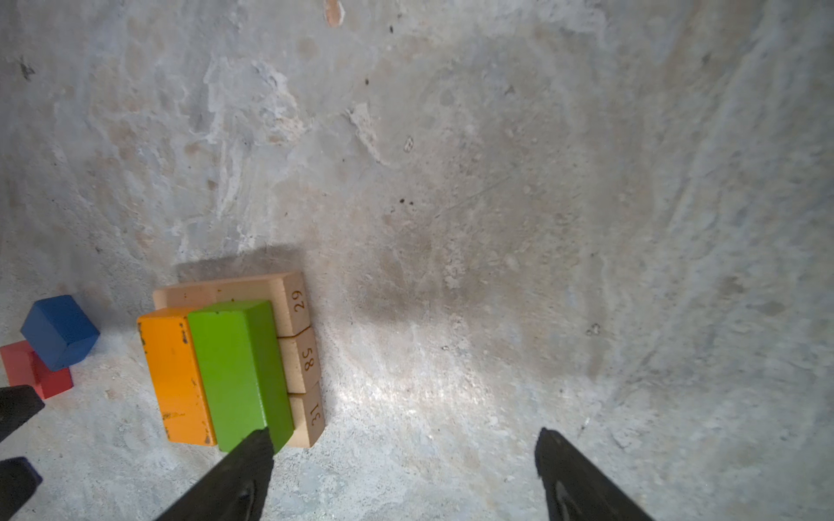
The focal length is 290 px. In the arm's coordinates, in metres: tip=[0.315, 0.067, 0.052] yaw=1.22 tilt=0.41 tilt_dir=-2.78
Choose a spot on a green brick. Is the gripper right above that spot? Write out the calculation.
Green brick: at (233, 328)
Going straight down, the gripper lands at: (422, 386)
Gap right in the picture ~ -0.069 m
Gap up in the picture ~ 0.029 m
Picture right, in the arm's axes = (cos(yaw), sin(yaw)) = (cos(1.22), sin(1.22)) = (0.344, 0.939)
Picture up, in the arm's axes = (-sin(yaw), cos(yaw)) = (-0.939, 0.344)
Move = gap right * picture right + gap up * picture up = -0.069 * (0.344, 0.939) + 0.029 * (-0.939, 0.344) = (-0.051, -0.055) m
Target = tip + move = (0.315, 0.067) + (-0.051, -0.055) = (0.264, 0.012) m
Length of the move = sqrt((-0.051)**2 + (-0.055)**2) = 0.075 m
Lined up (within 0.02 m)? 0.075 >= 0.02, so no
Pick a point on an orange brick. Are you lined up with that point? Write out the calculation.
Orange brick: at (163, 326)
Going straight down, the gripper lands at: (422, 386)
Gap right in the picture ~ -0.107 m
Gap up in the picture ~ 0.027 m
Picture right, in the arm's axes = (cos(yaw), sin(yaw)) = (cos(1.22), sin(1.22)) = (0.344, 0.939)
Picture up, in the arm's axes = (-sin(yaw), cos(yaw)) = (-0.939, 0.344)
Move = gap right * picture right + gap up * picture up = -0.107 * (0.344, 0.939) + 0.027 * (-0.939, 0.344) = (-0.062, -0.091) m
Target = tip + move = (0.315, 0.067) + (-0.062, -0.091) = (0.253, -0.024) m
Length of the move = sqrt((-0.062)**2 + (-0.091)**2) = 0.110 m
Lined up (within 0.02 m)? 0.110 >= 0.02, so no
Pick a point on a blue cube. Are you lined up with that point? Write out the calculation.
Blue cube: at (59, 331)
Going straight down, the gripper lands at: (422, 386)
Gap right in the picture ~ -0.205 m
Gap up in the picture ~ 0.012 m
Picture right, in the arm's axes = (cos(yaw), sin(yaw)) = (cos(1.22), sin(1.22)) = (0.344, 0.939)
Picture up, in the arm's axes = (-sin(yaw), cos(yaw)) = (-0.939, 0.344)
Move = gap right * picture right + gap up * picture up = -0.205 * (0.344, 0.939) + 0.012 * (-0.939, 0.344) = (-0.082, -0.188) m
Target = tip + move = (0.315, 0.067) + (-0.082, -0.188) = (0.233, -0.121) m
Length of the move = sqrt((-0.082)**2 + (-0.188)**2) = 0.205 m
Lined up (within 0.02 m)? 0.205 >= 0.02, so no
